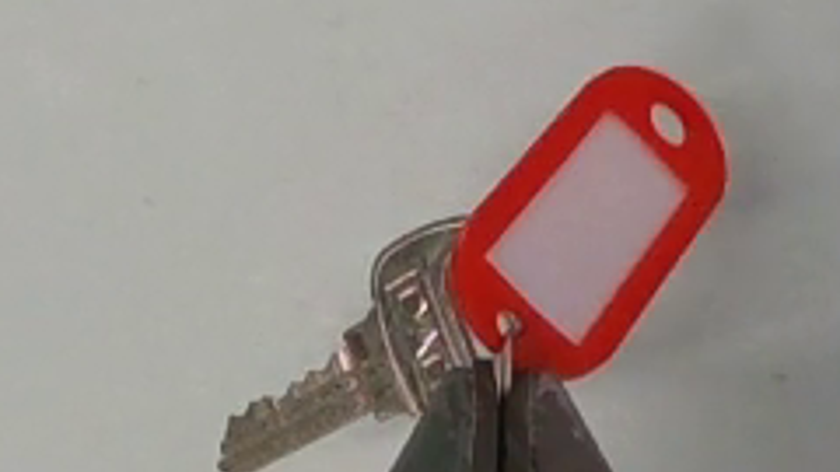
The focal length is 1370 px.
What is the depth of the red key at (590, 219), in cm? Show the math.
True span ≈ 2.3 cm
Edges: (515, 166), (666, 273)
Span in pixels = √((666 − 515)² + (273 − 166)²) = 185 px
Depth = focal length × true span ÷ span in pixels = 1370 × 2.3 ÷ 185 = 17.0 cm
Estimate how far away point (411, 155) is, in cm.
21.1
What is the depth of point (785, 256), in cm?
19.9
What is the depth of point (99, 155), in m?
0.22
